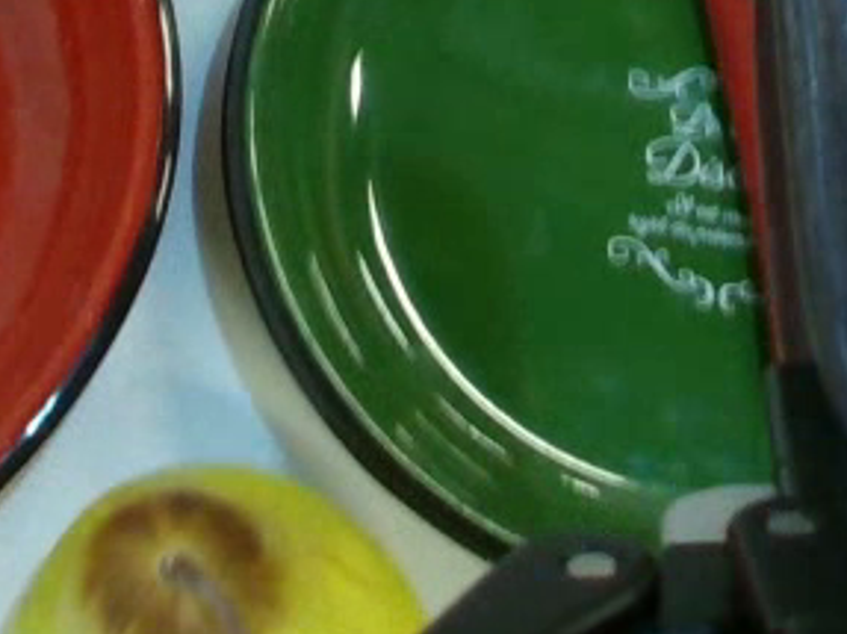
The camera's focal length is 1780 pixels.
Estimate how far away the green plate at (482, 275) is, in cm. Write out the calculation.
Real size ≈ 11.7 cm
Edges: (225, 143), (721, 131)
Size in pixels = √((721 - 225)² + (143 - 131)²) = 496 px
Depth = focal length · real size / size in pixels = 1780 · 11.7 / 496 = 42.0 cm
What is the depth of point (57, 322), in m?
0.35
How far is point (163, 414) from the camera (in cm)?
38.0
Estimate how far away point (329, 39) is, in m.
0.40
